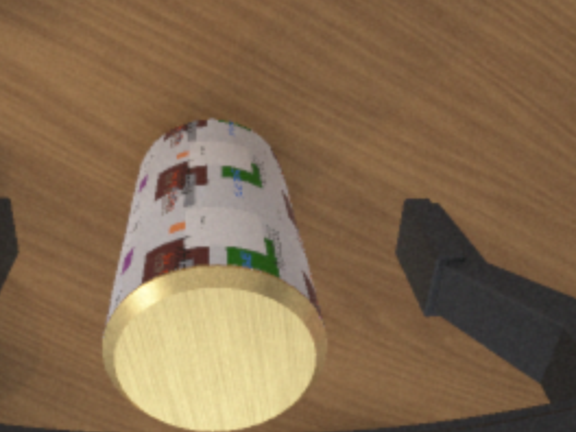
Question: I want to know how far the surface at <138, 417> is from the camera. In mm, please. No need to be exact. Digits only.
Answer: 350

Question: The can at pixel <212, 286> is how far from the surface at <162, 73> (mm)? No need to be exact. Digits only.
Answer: 126

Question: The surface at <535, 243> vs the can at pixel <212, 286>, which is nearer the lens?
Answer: can at pixel <212, 286>

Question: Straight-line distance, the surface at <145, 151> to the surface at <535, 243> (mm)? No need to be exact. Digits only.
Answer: 215

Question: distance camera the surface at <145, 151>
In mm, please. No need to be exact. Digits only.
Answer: 267

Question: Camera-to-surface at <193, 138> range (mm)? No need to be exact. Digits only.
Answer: 241

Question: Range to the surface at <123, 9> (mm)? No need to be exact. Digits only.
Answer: 235

